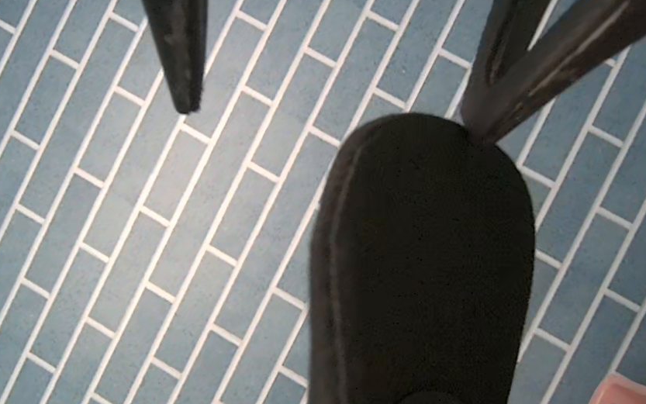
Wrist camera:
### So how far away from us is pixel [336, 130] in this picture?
532 mm

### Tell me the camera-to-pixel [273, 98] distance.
542 mm

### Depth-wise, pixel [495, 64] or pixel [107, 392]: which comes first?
Pixel [495, 64]

